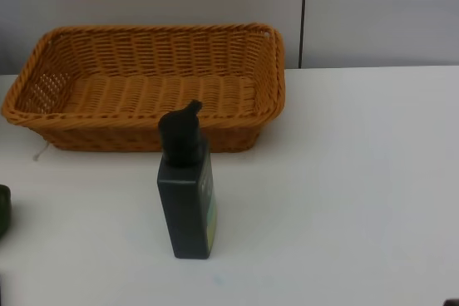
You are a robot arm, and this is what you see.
the orange-tan basket at (146,86) maximum length (centimeters)	30.0
deeper object, the dark grey bottle at (187,193) vs the orange-tan basket at (146,86)	orange-tan basket
